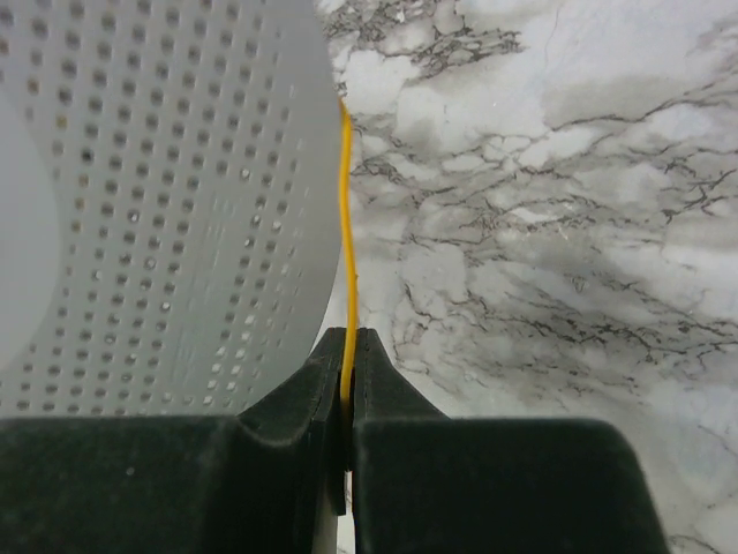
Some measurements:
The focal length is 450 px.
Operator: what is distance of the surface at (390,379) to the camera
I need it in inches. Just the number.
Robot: 3.9
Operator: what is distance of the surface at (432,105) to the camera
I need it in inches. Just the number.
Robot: 10.0
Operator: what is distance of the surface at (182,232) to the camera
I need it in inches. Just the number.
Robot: 3.8
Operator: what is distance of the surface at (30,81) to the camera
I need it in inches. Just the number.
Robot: 3.0
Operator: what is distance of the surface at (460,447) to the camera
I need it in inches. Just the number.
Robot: 1.3
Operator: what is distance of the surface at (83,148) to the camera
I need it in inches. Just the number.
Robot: 3.3
